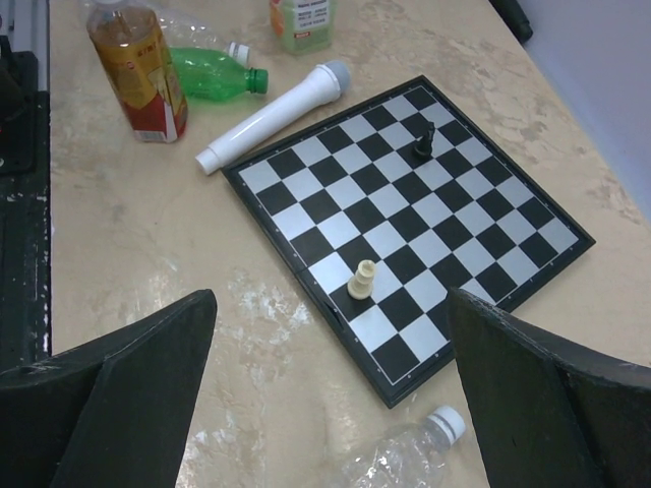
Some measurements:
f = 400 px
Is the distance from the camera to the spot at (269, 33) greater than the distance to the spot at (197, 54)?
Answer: Yes
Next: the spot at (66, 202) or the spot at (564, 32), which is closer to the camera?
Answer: The closer one is the spot at (66, 202).
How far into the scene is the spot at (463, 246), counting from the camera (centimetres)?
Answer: About 44.3 cm.
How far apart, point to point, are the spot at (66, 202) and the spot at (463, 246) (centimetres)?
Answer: Estimated: 44.7 cm.
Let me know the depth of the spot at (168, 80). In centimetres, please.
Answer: Its depth is about 43.0 cm.
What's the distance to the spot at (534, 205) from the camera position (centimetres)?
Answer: 47.7 cm.
